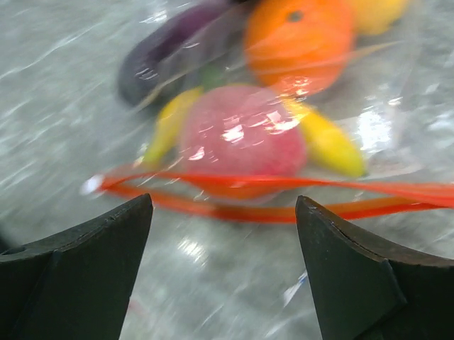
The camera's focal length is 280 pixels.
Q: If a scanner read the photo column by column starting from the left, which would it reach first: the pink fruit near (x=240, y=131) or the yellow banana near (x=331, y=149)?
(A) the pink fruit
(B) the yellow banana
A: A
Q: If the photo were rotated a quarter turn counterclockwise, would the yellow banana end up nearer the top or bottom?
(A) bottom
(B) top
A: B
